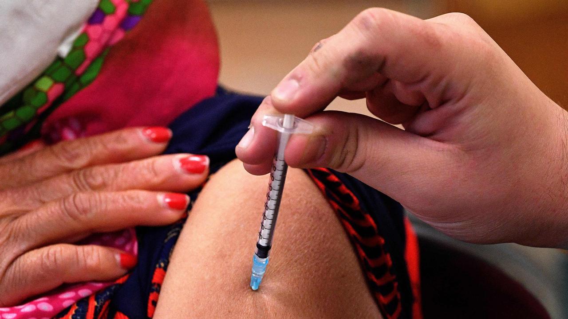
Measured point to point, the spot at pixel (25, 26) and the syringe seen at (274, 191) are 20.4cm apart.
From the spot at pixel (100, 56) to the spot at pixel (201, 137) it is 9.1cm.
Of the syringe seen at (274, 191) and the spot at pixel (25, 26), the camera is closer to the syringe seen at (274, 191).
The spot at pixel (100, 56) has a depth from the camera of 43.7cm.
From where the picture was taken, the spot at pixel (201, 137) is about 42.1cm away.
